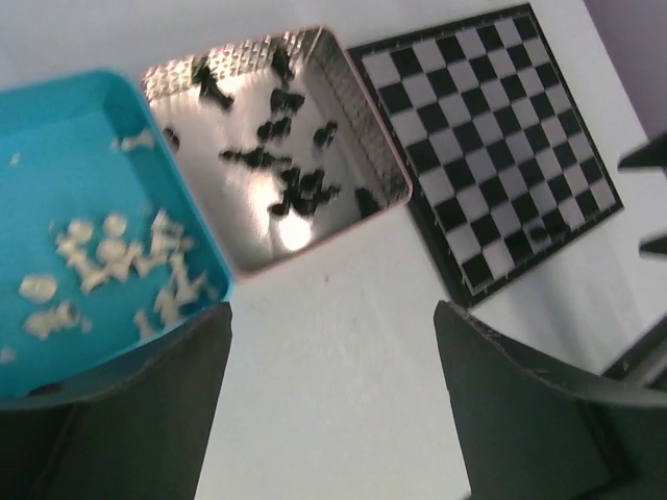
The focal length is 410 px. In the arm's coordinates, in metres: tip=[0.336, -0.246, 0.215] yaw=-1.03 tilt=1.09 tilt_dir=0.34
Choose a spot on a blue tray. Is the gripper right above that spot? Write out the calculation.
Blue tray: pixel (60, 124)
Where the gripper would land: (248, 315)
Gap right in the picture ≈ -0.146 m
Gap up in the picture ≈ 0.143 m
Picture right, in the arm's axes = (cos(yaw), sin(yaw)) = (cos(-1.03), sin(-1.03)) = (0.515, -0.857)
Picture up, in the arm's axes = (-sin(yaw), cos(yaw)) = (0.857, 0.515)
Move = gap right × picture right + gap up × picture up = -0.146 × (0.515, -0.857) + 0.143 × (0.857, 0.515) = (0.047, 0.199) m
Goal = tip + move = (0.336, -0.246) + (0.047, 0.199) = (0.383, -0.047) m
Length of the move = √(0.047² + 0.199²) = 0.204 m
Lined up (within 0.02 m)? 0.204 ≥ 0.02, so no
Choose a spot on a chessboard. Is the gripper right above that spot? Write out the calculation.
Chessboard: pixel (471, 94)
Where the gripper would land: (248, 315)
Gap right in the picture ≈ 0.229 m
Gap up in the picture ≈ 0.236 m
Picture right, in the arm's axes = (cos(yaw), sin(yaw)) = (cos(-1.03), sin(-1.03)) = (0.515, -0.857)
Picture up, in the arm's axes = (-sin(yaw), cos(yaw)) = (0.857, 0.515)
Move = gap right × picture right + gap up × picture up = 0.229 × (0.515, -0.857) + 0.236 × (0.857, 0.515) = (0.320, -0.075) m
Goal = tip + move = (0.336, -0.246) + (0.320, -0.075) = (0.656, -0.321) m
Length of the move = √(0.320² + (-0.075)²) = 0.329 m
Lined up (within 0.02 m)? 0.329 ≥ 0.02, so no
